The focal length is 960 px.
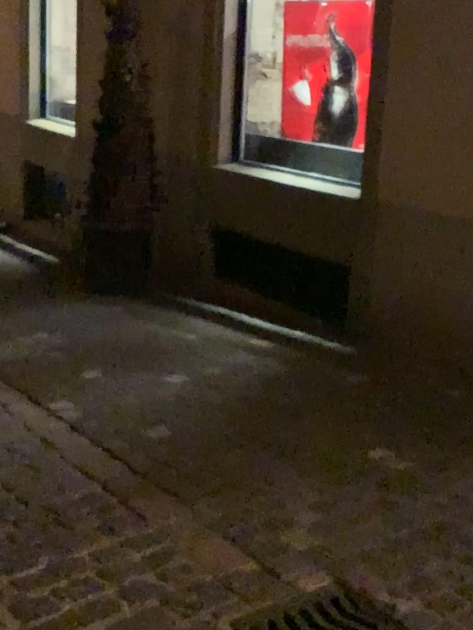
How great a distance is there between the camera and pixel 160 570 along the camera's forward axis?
2.93m

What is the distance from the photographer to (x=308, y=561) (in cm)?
299

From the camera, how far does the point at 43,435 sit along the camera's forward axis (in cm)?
398

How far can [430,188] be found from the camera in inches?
191

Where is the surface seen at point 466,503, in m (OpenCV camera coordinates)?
(0.79, 0.64, 3.33)

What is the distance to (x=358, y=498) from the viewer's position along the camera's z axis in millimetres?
3389

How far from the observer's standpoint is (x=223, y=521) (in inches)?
128

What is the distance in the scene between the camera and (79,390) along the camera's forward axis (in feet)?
14.9

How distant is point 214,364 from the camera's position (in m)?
4.95

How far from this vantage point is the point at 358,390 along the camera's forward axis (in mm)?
4501
